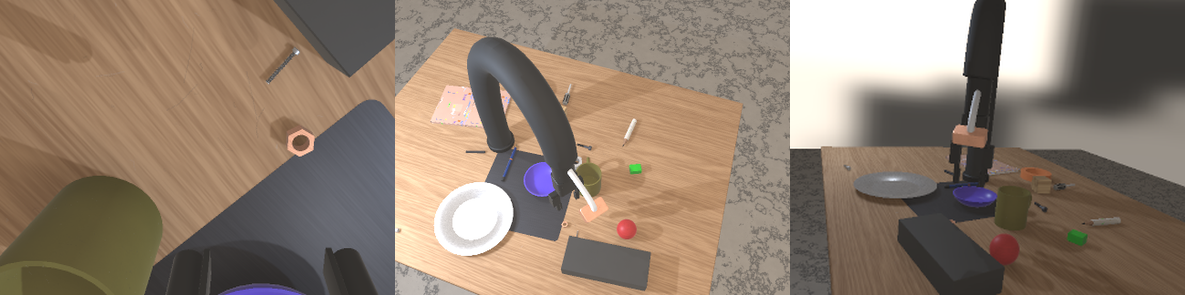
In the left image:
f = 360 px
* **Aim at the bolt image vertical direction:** up
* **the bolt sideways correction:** right: 16 mm
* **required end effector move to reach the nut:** right: 32 mm / up: 8 mm / forward: 93 mm
